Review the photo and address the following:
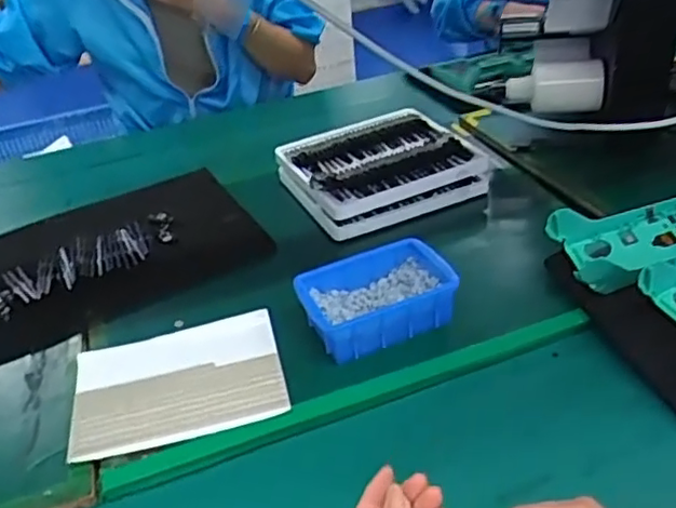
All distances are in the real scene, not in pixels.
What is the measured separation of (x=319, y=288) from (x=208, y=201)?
0.286m

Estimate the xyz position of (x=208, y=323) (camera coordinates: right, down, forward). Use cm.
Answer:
(-13.3, 7.2, 69.5)

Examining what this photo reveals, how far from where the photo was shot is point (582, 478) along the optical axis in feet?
1.882

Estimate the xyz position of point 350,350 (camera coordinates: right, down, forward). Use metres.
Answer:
(0.012, 0.092, 0.645)

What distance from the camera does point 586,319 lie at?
68.0 cm

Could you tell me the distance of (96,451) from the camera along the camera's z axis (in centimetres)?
58.9

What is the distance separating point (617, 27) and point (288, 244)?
0.506 metres

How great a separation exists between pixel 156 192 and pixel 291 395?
1.375 ft

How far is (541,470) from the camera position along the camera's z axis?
1.871 feet

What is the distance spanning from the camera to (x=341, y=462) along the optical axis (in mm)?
577

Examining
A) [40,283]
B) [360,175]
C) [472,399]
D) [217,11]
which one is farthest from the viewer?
[217,11]

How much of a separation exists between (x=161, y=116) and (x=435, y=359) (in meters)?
0.887

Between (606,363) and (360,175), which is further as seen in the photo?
(360,175)

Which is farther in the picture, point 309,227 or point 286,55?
point 286,55

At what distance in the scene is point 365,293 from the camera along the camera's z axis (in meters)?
0.703

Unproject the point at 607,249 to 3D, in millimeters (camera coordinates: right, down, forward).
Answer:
(291, -5, 731)

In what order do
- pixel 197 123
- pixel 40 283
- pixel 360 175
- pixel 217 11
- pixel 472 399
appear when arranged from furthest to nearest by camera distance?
pixel 217 11 > pixel 197 123 > pixel 360 175 > pixel 40 283 > pixel 472 399

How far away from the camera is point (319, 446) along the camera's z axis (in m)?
0.592

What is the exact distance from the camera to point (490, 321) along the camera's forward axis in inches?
27.17

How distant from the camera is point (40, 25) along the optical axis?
1244mm

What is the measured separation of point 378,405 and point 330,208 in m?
0.282

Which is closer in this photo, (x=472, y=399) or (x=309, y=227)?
(x=472, y=399)

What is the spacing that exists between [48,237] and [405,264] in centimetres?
46.5
